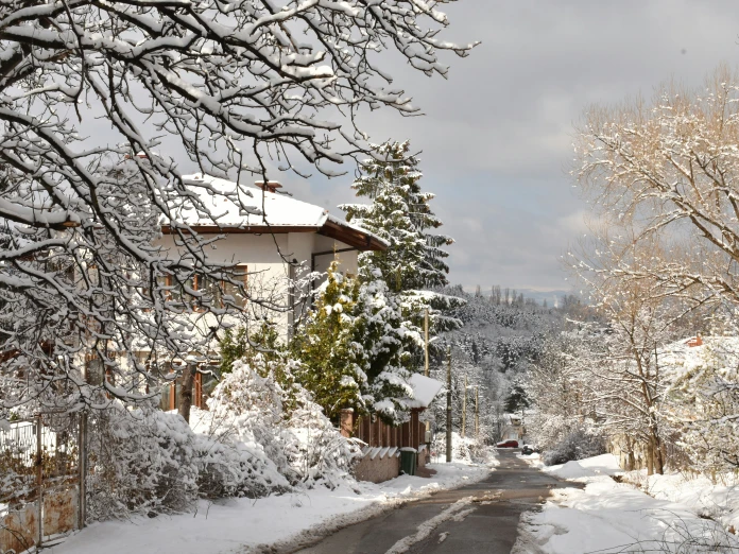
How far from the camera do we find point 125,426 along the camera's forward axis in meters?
11.4

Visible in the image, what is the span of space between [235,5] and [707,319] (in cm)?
1548

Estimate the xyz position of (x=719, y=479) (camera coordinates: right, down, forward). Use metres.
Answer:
(7.82, 4.52, 16.93)

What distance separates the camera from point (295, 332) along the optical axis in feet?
75.4

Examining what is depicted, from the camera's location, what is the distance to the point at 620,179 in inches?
708

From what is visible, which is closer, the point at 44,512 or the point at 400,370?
the point at 44,512

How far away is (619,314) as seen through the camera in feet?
85.7

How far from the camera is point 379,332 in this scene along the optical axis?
77.2 feet

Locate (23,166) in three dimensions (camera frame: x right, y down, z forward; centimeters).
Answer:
(-323, -104, 721)

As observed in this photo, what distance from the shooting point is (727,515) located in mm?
13100

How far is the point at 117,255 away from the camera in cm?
995

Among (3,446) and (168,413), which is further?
(168,413)

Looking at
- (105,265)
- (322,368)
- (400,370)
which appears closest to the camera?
(105,265)

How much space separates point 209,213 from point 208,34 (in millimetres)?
2570

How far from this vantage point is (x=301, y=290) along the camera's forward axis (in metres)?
24.0

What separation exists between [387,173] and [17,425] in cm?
3114

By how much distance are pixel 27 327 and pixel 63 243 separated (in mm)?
2165

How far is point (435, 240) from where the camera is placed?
42.2 m

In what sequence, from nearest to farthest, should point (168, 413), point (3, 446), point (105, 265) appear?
point (105, 265) → point (3, 446) → point (168, 413)

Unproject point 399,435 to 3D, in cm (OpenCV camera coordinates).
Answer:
(124, 651, 3136)

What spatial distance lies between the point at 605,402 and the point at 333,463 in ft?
50.7

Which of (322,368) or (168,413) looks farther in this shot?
(322,368)

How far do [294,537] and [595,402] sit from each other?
70.0 ft
